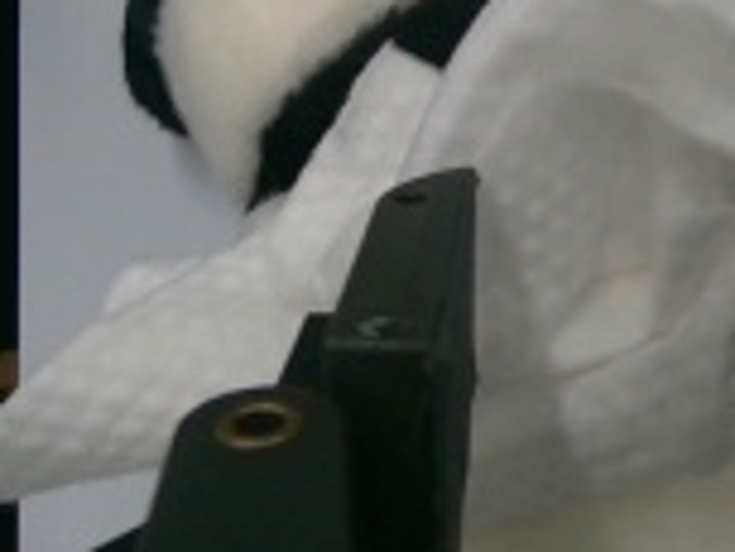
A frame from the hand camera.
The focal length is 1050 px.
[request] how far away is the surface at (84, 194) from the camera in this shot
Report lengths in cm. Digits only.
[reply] 26.9
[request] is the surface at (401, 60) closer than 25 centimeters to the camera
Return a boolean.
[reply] true
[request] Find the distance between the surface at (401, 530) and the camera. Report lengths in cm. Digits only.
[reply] 7.5
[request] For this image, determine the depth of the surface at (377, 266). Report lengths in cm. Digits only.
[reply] 8.3
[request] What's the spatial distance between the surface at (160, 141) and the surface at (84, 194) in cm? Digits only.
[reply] 2.3
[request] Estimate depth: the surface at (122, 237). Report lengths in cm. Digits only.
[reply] 26.4
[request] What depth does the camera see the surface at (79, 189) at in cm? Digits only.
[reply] 27.0
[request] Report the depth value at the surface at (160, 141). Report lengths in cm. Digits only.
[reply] 27.3
